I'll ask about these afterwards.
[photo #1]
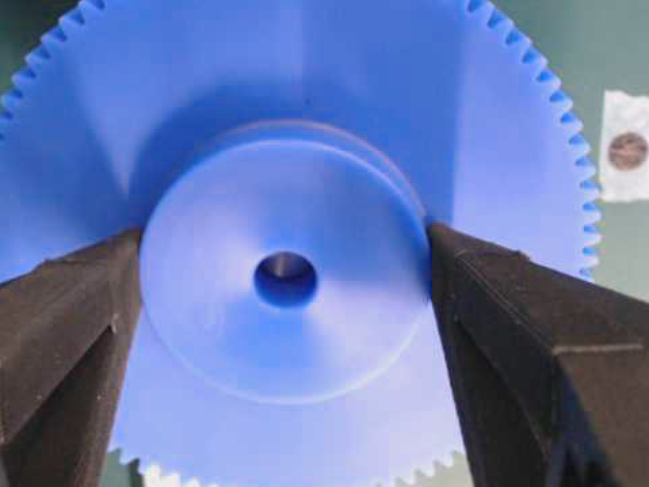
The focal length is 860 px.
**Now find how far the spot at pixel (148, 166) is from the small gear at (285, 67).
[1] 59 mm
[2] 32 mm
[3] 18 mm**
2

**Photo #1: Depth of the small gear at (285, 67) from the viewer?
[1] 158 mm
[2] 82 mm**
1

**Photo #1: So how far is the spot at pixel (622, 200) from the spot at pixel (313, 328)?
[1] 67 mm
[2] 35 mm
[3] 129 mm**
3

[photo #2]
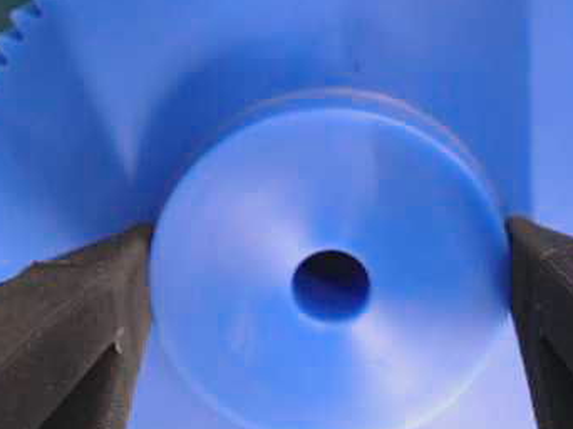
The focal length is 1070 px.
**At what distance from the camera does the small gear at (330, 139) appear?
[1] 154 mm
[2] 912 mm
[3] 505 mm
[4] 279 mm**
1

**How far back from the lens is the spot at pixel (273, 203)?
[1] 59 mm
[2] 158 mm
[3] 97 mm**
2

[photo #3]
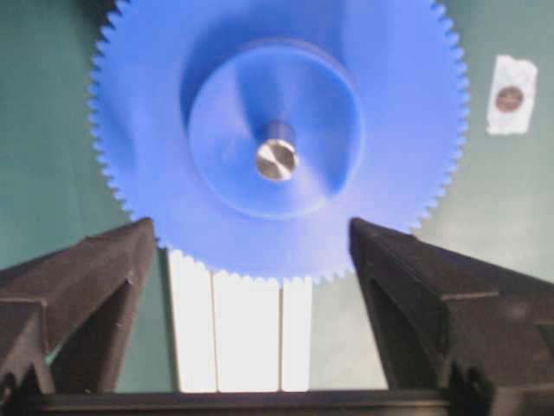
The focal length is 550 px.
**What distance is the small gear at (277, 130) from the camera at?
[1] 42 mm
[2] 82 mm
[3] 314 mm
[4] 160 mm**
4

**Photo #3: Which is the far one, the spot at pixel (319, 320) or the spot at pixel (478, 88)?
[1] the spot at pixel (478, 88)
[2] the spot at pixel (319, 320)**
2

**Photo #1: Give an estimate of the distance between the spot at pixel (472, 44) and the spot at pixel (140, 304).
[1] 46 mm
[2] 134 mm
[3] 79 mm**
3

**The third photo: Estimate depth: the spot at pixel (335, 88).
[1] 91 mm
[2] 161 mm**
2

